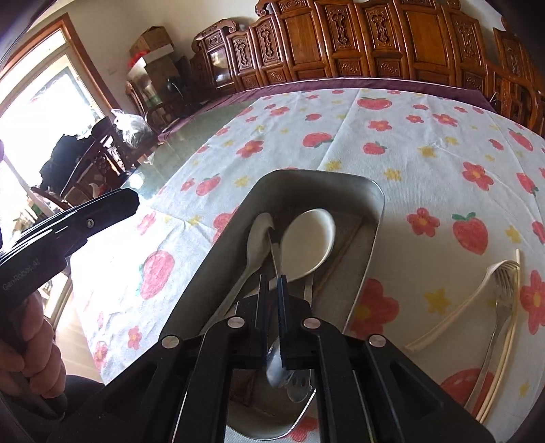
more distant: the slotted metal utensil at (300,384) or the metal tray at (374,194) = the metal tray
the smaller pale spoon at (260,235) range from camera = 7.9 in
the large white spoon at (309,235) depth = 7.1 in
